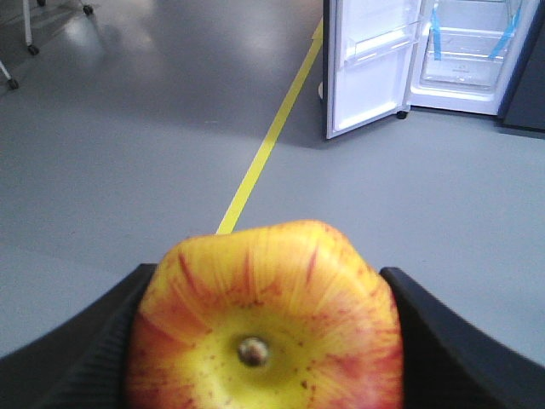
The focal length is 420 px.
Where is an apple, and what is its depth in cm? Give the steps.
Location: (271, 317)
Edge pixels: (135, 314), (397, 314)
Size in pixels = 397 - 135 = 262 px
True size ~ 6.0 cm
Depth = focal length * true size / size in pixels = 420 * 6.0 / 262 = 9.6 cm
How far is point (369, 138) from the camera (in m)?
1.766
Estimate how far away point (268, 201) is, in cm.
158.6
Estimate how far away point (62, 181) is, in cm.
177.3
